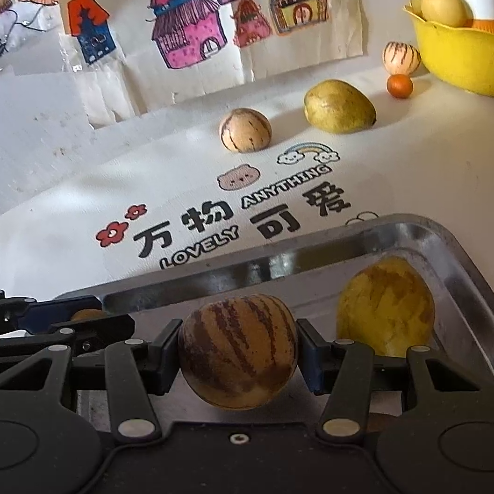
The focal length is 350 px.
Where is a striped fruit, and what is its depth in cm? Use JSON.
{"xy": [236, 346], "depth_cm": 10.8}
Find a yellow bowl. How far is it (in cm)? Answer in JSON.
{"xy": [478, 61], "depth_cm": 29.3}
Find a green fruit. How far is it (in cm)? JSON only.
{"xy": [335, 105], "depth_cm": 30.2}
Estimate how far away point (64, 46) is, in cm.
29.2
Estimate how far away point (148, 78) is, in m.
0.346
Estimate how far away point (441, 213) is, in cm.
23.9
